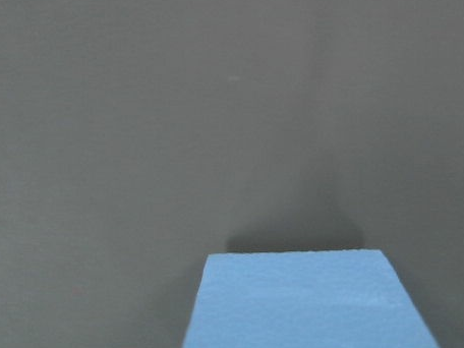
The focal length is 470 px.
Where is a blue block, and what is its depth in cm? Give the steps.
Position in the image: (330, 303)
Edge pixels: (195, 304), (412, 304)
Apparent span = 412 − 195 = 217 px
Real span ≈ 5.9 cm
Distance = focal length × real span ÷ apparent span = 470 × 5.9 ÷ 217 = 12.8 cm
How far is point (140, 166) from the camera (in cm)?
17.0
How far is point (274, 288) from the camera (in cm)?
13.7
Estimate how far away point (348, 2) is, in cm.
16.4
